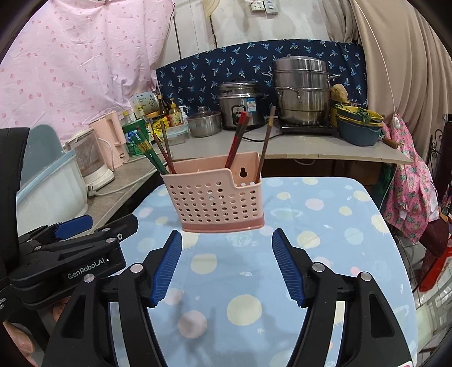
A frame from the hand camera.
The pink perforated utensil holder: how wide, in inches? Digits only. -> 7.1
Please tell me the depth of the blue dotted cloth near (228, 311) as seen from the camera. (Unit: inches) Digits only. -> 8.7
